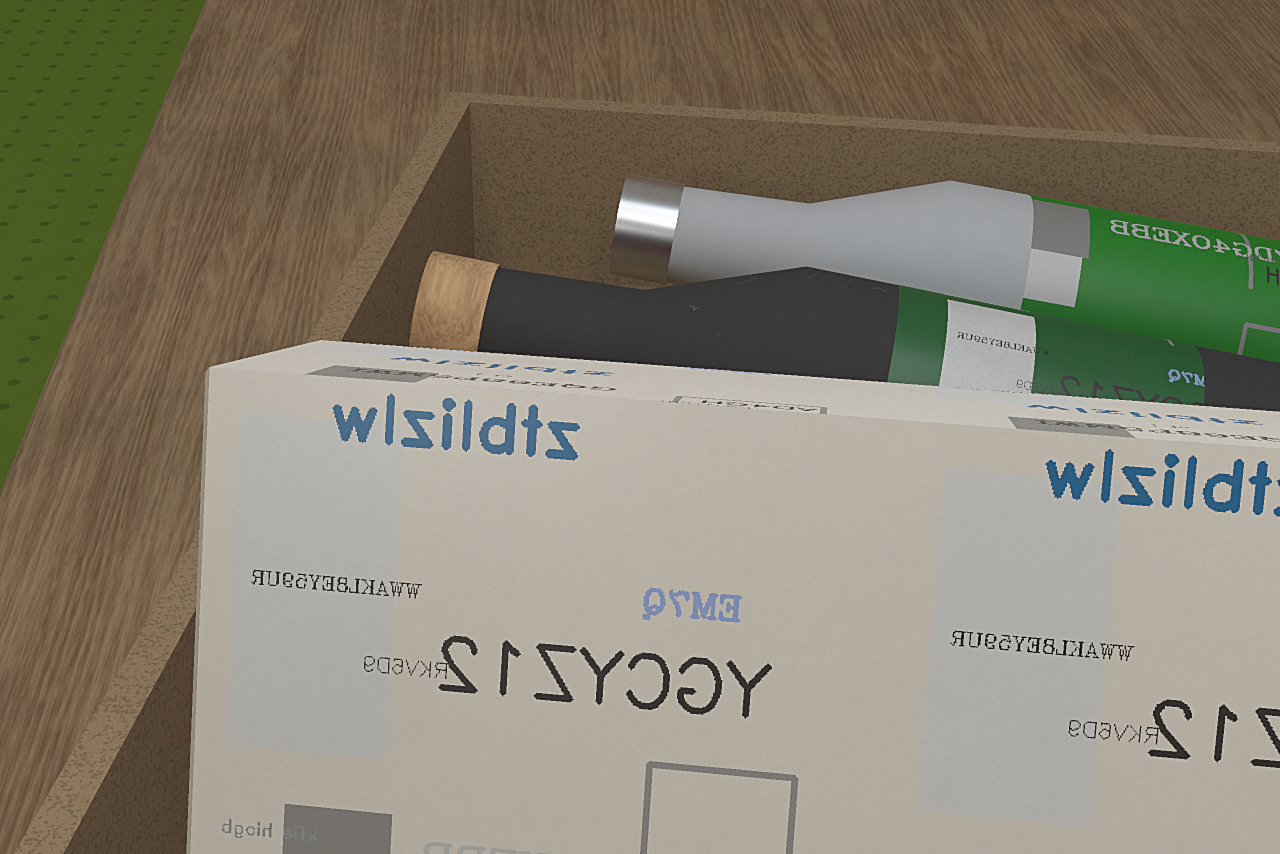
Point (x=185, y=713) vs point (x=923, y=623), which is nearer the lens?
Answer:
point (x=923, y=623)
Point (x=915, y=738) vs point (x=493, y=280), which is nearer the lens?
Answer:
point (x=915, y=738)
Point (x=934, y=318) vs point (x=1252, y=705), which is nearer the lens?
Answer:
point (x=1252, y=705)
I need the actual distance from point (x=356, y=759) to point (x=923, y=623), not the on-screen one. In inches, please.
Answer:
roughly 3.0 in
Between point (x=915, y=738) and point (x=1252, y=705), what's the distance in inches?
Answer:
Straight line: 1.7 in.
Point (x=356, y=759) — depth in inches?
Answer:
Looks like 10.2 in.
